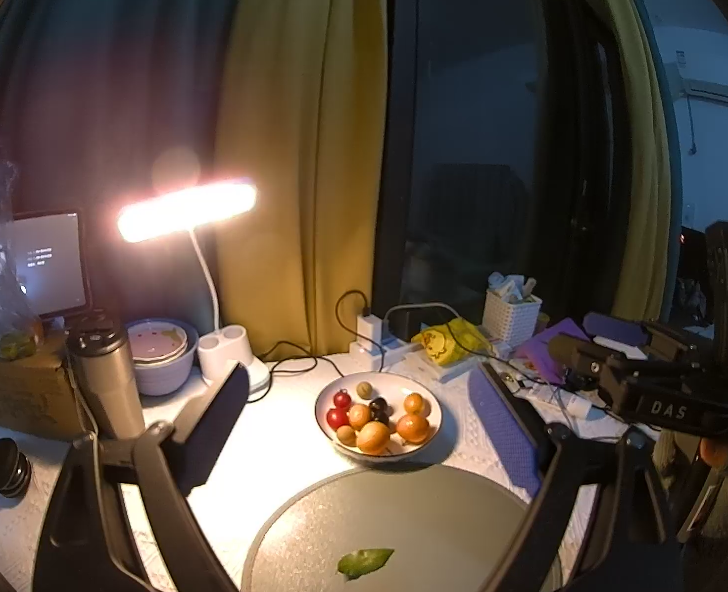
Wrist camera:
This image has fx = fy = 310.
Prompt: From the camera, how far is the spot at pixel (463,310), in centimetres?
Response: 83.3

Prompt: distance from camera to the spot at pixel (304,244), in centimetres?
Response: 47.9

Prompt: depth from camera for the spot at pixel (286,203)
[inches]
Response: 16.2

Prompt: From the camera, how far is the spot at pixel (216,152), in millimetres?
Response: 368

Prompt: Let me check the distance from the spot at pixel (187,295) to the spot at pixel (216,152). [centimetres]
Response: 22.8

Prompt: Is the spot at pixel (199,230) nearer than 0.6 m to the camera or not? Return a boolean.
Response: True

